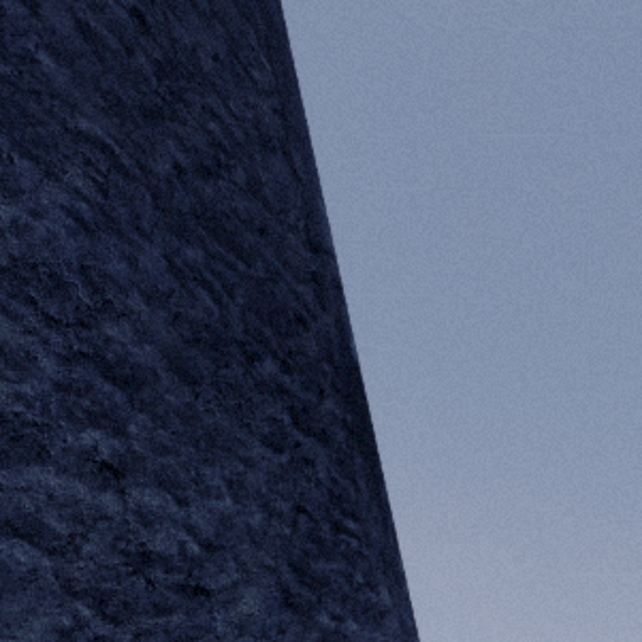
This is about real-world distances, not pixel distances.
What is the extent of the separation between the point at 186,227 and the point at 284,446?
1.05 m

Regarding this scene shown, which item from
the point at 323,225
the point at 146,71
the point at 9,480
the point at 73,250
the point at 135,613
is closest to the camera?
the point at 9,480

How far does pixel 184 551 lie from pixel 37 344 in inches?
36.4

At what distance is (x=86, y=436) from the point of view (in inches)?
100

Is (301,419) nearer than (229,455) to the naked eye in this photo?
No

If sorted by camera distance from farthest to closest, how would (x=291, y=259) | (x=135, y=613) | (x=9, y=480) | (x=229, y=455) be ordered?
(x=291, y=259) → (x=229, y=455) → (x=135, y=613) → (x=9, y=480)

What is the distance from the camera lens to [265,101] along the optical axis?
12.4ft

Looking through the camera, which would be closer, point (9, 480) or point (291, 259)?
point (9, 480)

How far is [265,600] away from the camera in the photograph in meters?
2.89

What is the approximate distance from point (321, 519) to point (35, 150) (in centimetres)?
191

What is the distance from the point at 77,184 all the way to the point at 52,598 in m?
1.50

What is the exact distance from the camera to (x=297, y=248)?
3.67 metres

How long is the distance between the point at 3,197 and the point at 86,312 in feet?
1.44

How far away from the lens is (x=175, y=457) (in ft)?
9.13

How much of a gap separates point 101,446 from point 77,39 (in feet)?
5.17

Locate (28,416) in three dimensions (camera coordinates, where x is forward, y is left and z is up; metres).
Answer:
(2.42, 0.95, -0.35)

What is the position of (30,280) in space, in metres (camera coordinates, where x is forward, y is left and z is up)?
(2.58, 0.97, 0.10)

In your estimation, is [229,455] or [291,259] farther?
[291,259]

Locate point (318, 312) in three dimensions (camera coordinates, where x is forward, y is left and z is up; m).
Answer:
(3.67, -0.01, 0.01)

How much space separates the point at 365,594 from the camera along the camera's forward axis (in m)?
3.36

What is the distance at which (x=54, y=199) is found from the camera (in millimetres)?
2740

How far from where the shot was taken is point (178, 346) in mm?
2949

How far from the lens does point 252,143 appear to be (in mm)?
3625
